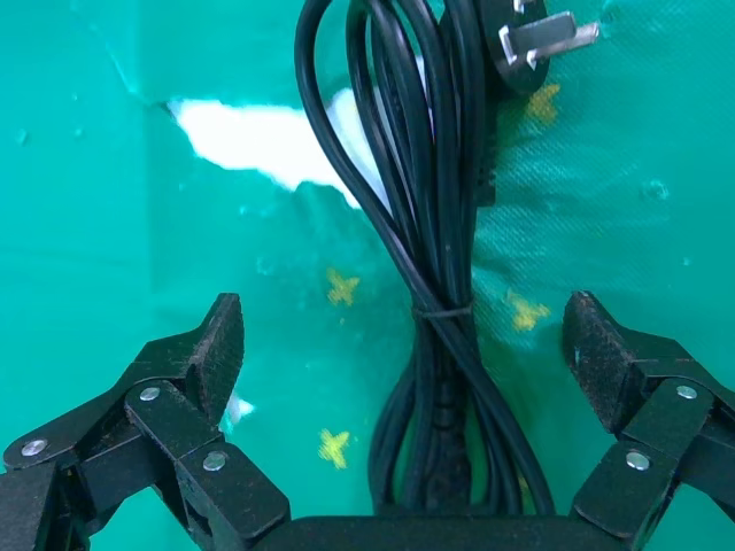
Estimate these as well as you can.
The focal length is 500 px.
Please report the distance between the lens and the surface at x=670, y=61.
14.9 centimeters

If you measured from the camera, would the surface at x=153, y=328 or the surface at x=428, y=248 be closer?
the surface at x=428, y=248

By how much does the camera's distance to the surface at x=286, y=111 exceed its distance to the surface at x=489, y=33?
4.7 centimeters

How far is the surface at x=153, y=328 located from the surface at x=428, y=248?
13.5 centimeters

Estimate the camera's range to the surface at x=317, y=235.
19.0 centimeters

